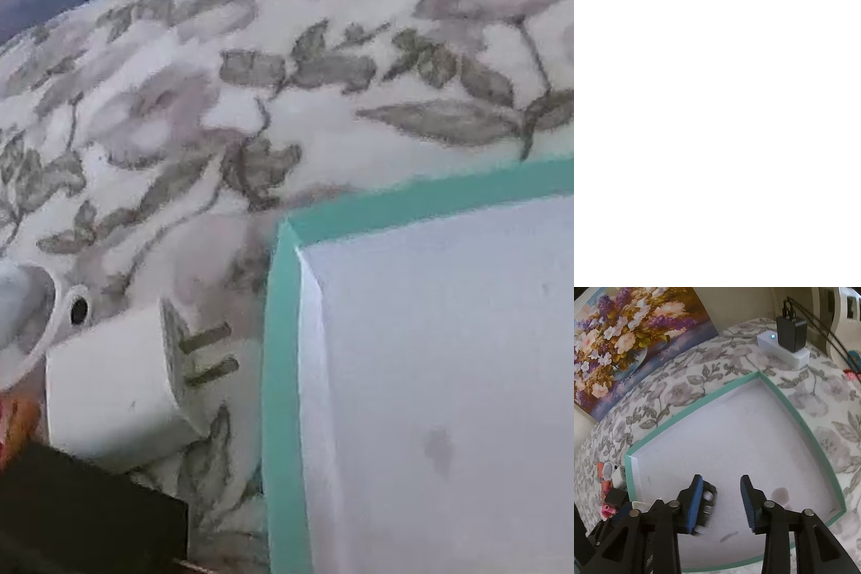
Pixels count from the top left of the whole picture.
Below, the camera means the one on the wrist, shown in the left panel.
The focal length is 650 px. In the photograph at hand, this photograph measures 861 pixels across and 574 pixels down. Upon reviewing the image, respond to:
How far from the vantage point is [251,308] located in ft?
0.673

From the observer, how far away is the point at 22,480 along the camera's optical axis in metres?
0.153

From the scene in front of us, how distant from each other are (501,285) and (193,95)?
0.175 metres

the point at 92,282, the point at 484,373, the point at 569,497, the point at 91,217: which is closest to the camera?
the point at 569,497

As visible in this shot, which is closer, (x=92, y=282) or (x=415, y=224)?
(x=415, y=224)

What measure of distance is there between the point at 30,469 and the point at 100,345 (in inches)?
1.68

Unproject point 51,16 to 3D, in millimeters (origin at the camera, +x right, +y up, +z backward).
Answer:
(-181, 196, -421)

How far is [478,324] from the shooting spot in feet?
0.565

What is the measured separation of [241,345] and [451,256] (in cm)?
6.8

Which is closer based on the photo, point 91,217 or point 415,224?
point 415,224

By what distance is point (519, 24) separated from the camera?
25.0 centimetres

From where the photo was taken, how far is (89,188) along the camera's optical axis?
0.899 ft

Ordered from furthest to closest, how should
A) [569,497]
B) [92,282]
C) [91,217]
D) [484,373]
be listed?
[91,217] → [92,282] → [484,373] → [569,497]

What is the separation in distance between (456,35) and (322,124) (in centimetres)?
7.1

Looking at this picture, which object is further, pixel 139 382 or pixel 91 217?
pixel 91 217

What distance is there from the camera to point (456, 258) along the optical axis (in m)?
0.185

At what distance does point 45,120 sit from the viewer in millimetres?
329

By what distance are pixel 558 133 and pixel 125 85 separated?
0.696ft

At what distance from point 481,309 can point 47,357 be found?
130 mm

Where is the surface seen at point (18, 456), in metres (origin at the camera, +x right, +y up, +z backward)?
(-0.074, -0.040, -0.159)

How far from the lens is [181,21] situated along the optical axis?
0.339m

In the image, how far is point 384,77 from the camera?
0.251 metres

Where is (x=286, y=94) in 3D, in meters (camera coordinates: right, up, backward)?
(-0.004, 0.079, -0.263)
